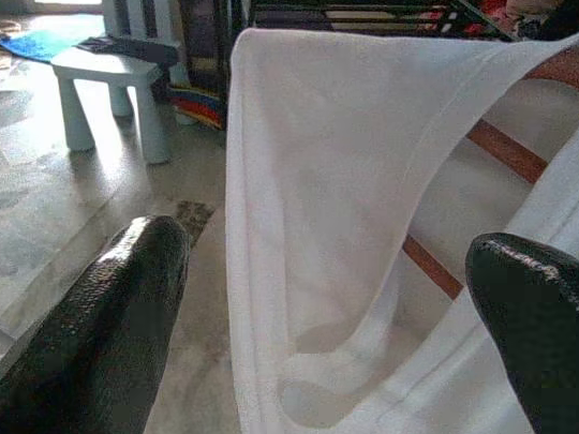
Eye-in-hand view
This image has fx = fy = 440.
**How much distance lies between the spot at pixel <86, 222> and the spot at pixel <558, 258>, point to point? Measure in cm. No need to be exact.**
112 centimetres

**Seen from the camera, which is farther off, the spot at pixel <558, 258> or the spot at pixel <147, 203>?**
the spot at pixel <147, 203>

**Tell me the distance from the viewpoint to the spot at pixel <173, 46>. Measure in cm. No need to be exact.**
121 centimetres

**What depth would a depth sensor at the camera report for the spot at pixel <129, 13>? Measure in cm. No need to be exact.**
121 centimetres

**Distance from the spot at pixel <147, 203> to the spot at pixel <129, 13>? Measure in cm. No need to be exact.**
54 centimetres

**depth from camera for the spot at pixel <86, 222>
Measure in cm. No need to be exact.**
106 centimetres

